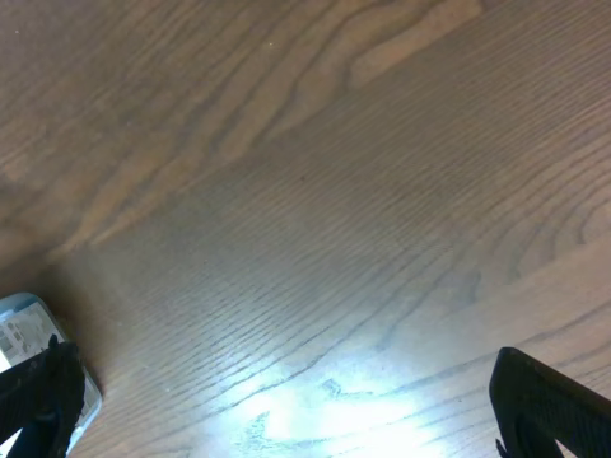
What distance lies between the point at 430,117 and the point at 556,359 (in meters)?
0.207

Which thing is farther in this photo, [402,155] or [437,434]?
[437,434]

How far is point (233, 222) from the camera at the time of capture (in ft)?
0.990

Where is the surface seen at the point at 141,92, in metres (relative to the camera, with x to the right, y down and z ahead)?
(-0.117, -0.098, 0.288)

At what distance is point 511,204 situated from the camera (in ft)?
0.994

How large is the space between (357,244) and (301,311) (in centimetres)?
6.5

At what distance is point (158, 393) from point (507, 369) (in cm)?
29.7

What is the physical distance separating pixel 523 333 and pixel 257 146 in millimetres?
243

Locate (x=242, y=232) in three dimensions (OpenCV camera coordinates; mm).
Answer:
(-47, 2, 303)

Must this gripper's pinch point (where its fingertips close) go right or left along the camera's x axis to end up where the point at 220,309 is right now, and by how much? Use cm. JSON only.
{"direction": "left", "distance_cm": 6.0}

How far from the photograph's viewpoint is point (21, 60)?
11.13 inches

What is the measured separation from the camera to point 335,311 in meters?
0.312

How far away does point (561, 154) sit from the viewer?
0.298m

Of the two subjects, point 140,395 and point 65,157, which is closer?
point 65,157

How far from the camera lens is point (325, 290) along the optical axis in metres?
0.310

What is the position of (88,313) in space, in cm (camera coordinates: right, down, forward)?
(-16.8, 6.6, 31.1)

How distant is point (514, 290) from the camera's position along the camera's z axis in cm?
31.2

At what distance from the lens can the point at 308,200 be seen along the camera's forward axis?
0.985ft

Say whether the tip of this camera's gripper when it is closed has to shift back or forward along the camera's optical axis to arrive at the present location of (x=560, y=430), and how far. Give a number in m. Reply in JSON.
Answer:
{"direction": "back", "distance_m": 0.020}

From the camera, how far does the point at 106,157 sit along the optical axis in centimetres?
29.4

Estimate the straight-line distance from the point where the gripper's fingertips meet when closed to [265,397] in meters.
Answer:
0.249

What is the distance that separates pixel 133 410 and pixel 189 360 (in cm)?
6.4

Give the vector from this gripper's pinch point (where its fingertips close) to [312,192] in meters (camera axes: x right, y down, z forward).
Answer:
(0.009, -0.061, 0.205)

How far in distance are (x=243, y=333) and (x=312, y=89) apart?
0.614 ft

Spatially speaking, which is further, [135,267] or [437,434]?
[437,434]
